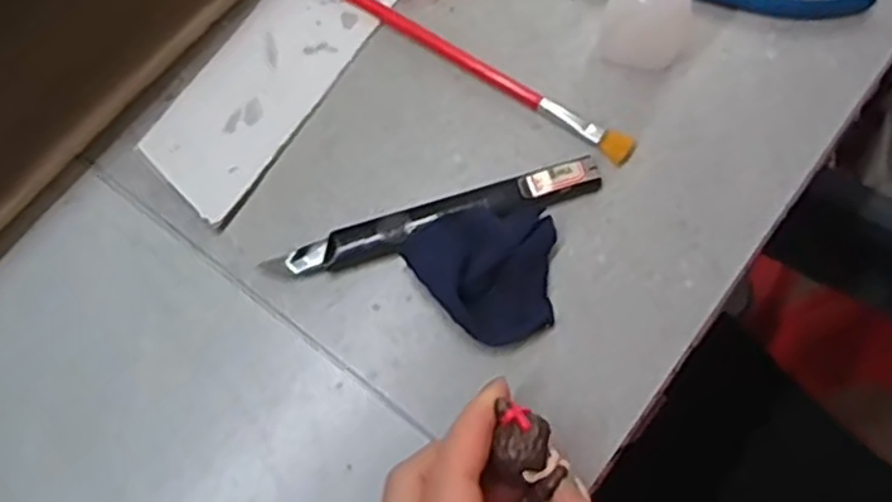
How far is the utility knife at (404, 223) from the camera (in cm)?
33.8
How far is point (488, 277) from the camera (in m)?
0.32
